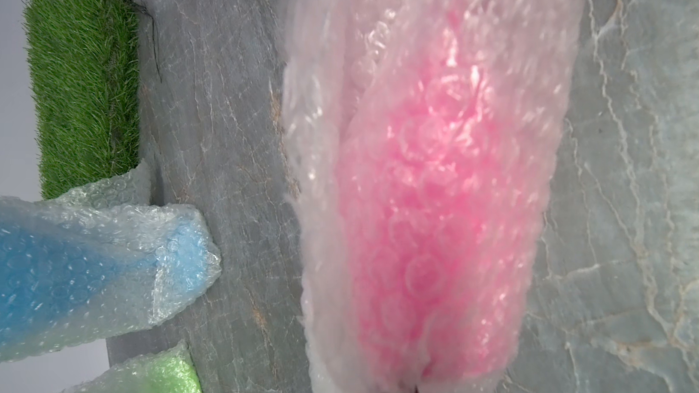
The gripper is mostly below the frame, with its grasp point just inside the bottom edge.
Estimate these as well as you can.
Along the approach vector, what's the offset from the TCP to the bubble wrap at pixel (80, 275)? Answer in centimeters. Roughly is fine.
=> Roughly 11 centimeters ahead of the tips.
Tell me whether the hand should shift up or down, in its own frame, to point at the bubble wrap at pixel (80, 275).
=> The gripper should go down.
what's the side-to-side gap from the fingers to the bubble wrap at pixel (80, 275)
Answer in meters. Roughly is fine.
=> 0.22 meters left, more or less.
